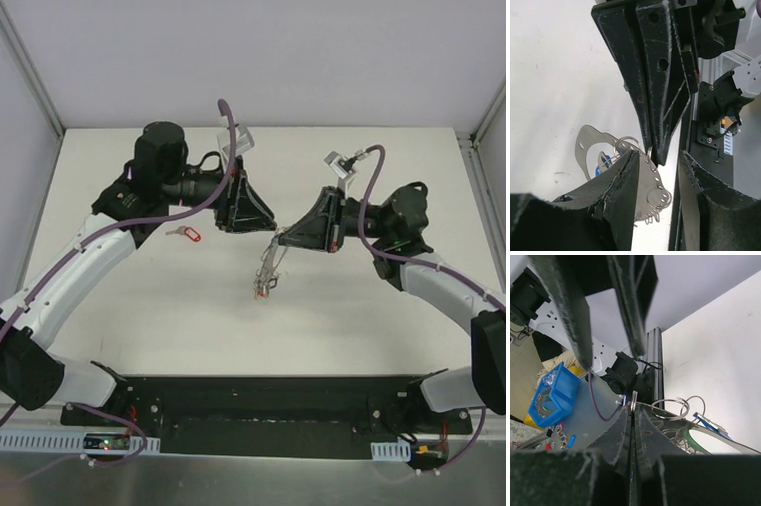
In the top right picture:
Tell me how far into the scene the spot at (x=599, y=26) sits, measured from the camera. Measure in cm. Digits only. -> 17.4
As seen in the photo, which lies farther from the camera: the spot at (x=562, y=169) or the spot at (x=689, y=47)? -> spot at (x=562, y=169)
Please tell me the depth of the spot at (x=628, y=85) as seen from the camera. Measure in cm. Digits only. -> 18.6
